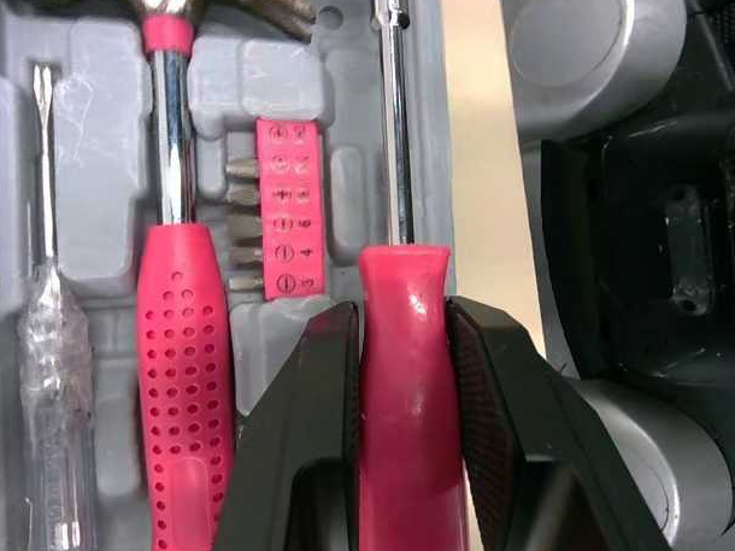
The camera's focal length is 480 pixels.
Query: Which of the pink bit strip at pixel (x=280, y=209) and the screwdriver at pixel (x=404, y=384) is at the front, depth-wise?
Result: I'd say the screwdriver.
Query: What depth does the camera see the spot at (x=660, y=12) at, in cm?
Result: About 23.5cm.
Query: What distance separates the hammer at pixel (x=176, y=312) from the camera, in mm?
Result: The depth is 113mm.
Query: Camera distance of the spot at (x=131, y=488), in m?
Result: Somewhere near 0.119m.
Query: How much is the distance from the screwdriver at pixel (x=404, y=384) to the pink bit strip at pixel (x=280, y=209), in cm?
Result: 5.9cm or so.
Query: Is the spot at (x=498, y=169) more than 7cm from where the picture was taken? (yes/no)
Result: Yes.
